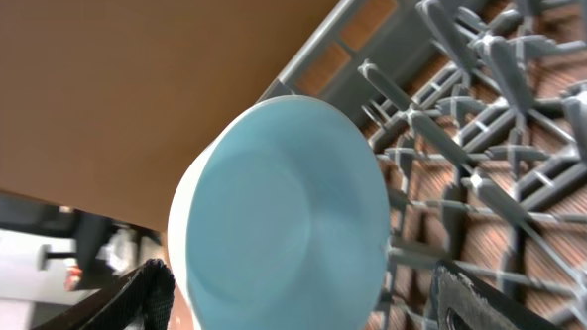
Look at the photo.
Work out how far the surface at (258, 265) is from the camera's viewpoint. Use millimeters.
Around 156mm.
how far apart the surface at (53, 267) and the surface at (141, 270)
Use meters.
Around 3.818m.
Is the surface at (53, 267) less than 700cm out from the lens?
Yes.
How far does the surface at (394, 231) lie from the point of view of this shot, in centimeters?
Around 24.0cm.
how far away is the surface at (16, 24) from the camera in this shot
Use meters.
Around 0.308m.
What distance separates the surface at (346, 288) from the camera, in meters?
Around 0.161m.
